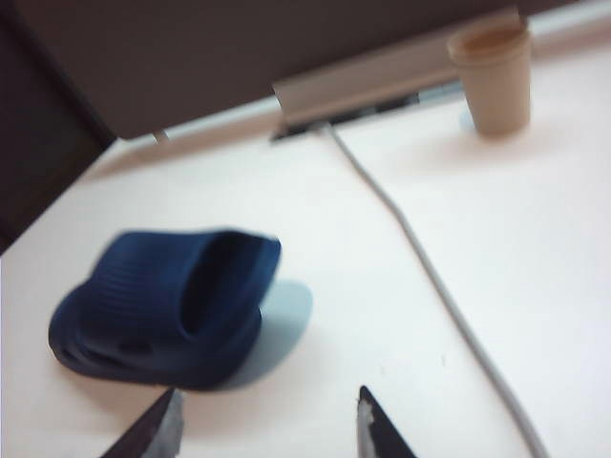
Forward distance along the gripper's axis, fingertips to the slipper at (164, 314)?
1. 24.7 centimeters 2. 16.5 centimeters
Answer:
2
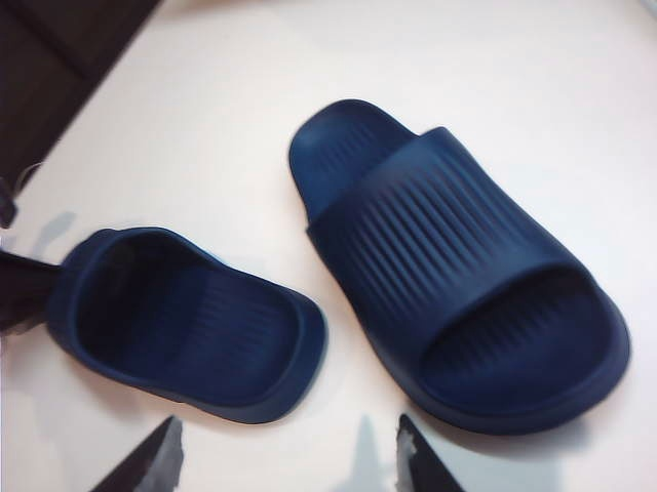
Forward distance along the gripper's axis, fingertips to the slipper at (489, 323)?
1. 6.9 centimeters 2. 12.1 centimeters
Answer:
2
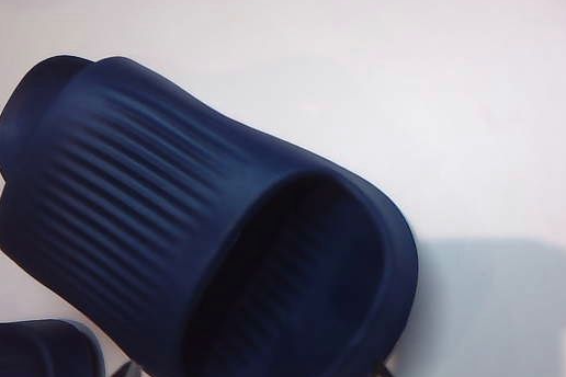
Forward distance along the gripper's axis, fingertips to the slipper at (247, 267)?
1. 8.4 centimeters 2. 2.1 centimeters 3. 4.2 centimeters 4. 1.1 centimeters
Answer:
1
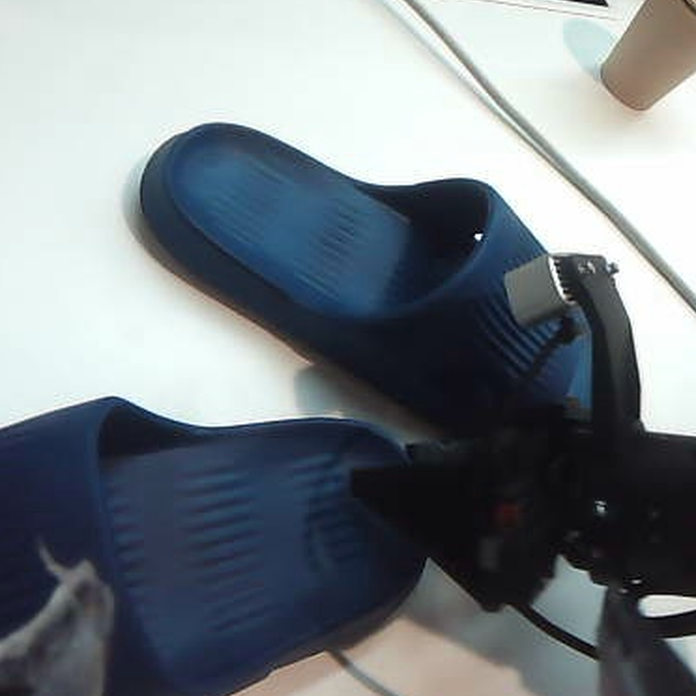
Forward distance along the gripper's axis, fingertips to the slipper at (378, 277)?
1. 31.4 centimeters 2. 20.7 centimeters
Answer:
1
